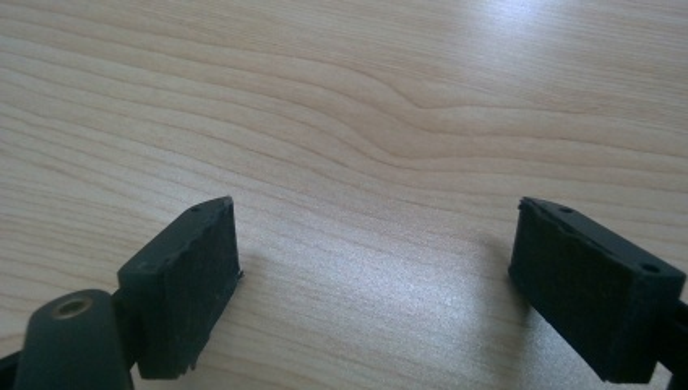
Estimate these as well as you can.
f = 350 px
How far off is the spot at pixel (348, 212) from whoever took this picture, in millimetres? Approx. 114 millimetres.
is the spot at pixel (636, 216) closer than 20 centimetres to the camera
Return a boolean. True
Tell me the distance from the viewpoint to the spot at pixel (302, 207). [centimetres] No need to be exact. Approx. 11 centimetres.
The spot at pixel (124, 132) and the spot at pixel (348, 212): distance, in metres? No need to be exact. Approx. 0.09 metres.
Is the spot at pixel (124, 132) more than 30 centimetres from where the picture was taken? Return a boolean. False
